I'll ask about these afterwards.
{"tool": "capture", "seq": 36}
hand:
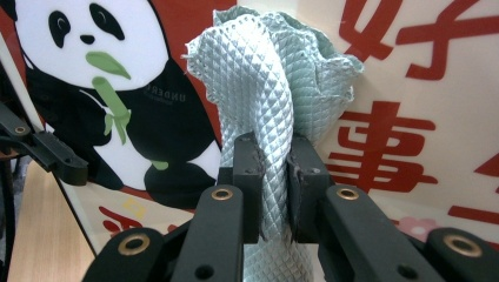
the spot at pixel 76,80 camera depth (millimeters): 136
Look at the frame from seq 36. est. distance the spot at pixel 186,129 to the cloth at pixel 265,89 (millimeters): 56
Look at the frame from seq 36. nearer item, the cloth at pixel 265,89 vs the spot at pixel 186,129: cloth at pixel 265,89
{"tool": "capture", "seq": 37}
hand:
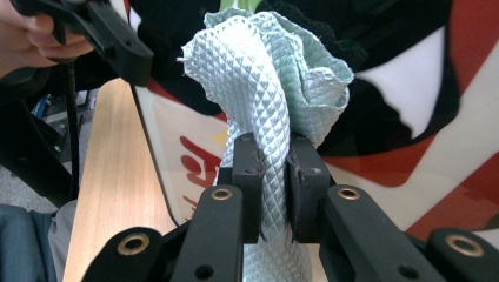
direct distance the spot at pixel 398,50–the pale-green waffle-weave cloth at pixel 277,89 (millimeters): 35
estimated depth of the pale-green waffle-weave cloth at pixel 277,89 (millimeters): 83
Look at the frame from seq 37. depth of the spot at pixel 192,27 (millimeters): 87
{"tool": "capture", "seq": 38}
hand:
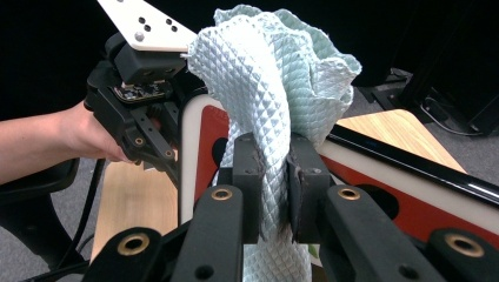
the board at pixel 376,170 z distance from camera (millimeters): 100
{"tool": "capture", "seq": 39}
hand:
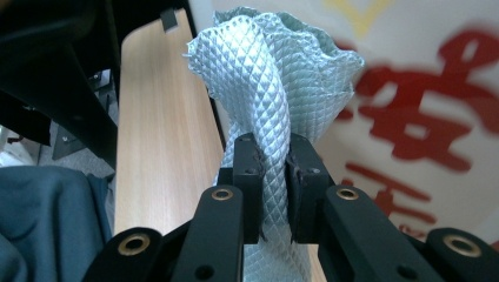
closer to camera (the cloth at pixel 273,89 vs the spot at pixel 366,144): cloth at pixel 273,89
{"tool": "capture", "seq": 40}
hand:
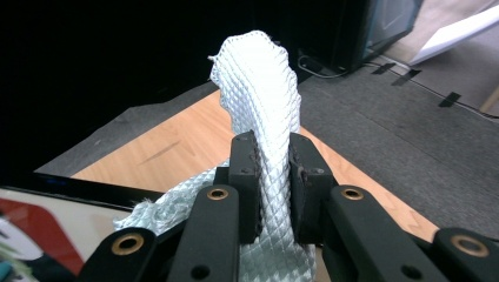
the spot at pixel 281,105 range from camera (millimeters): 100
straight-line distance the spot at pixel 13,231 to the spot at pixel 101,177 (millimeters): 329
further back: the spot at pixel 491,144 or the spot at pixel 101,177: spot at pixel 491,144
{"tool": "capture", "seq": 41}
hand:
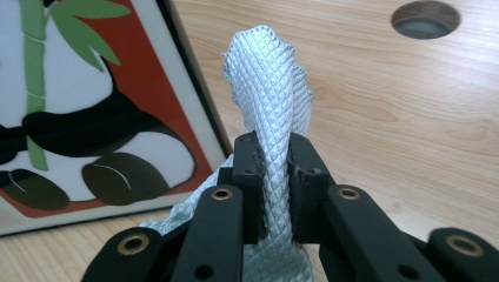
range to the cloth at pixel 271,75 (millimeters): 101
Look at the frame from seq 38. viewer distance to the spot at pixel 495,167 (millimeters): 1181
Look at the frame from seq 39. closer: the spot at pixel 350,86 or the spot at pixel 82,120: spot at pixel 350,86
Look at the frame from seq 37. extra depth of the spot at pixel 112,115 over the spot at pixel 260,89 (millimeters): 281
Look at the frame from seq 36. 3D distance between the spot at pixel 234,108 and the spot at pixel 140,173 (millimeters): 92
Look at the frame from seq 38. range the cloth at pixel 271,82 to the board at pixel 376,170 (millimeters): 55
